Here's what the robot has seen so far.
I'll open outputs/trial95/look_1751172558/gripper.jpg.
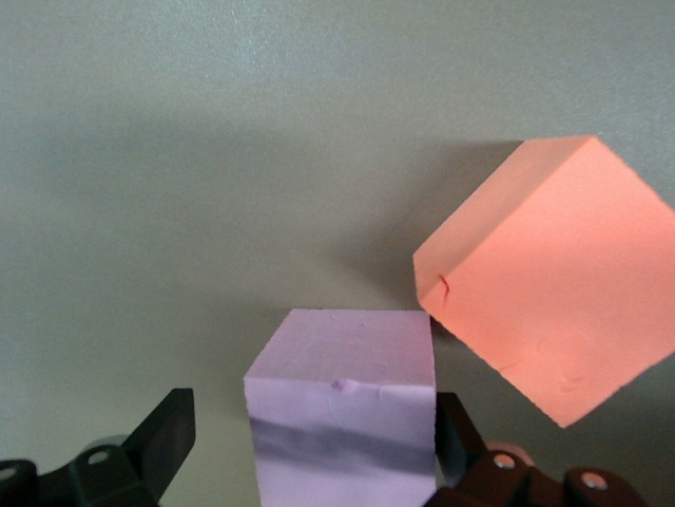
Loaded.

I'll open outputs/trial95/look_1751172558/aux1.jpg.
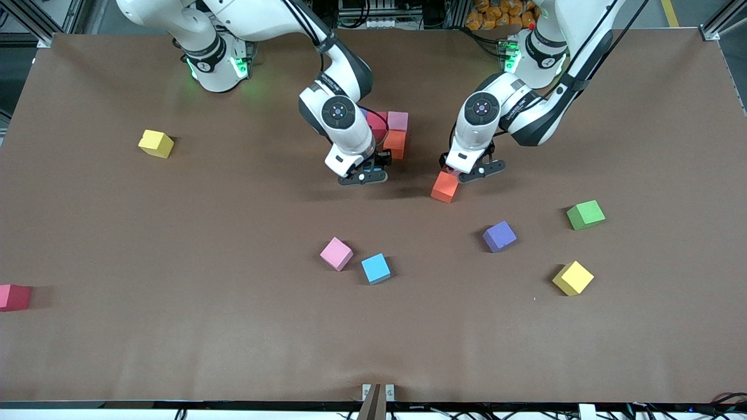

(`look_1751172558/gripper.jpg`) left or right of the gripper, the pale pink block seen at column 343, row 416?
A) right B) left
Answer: A
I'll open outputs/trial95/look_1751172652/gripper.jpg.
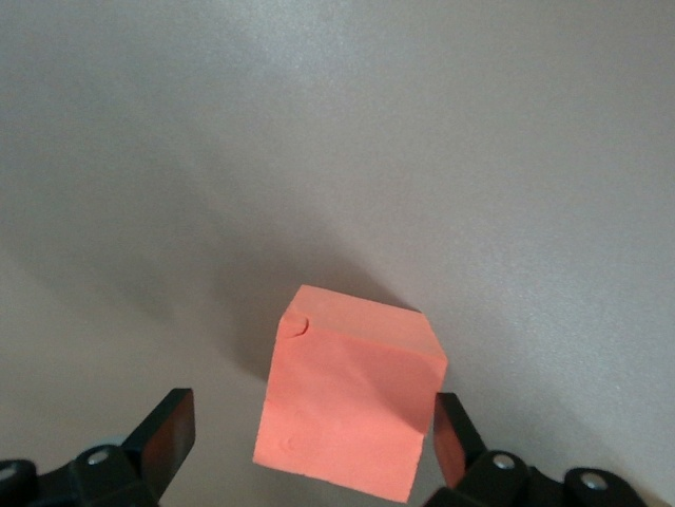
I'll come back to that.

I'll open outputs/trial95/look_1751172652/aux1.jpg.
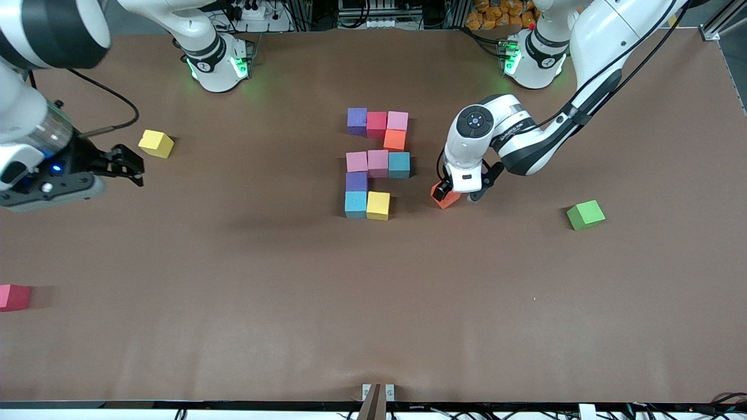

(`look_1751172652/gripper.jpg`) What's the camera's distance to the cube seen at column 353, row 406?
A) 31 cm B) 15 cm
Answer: B
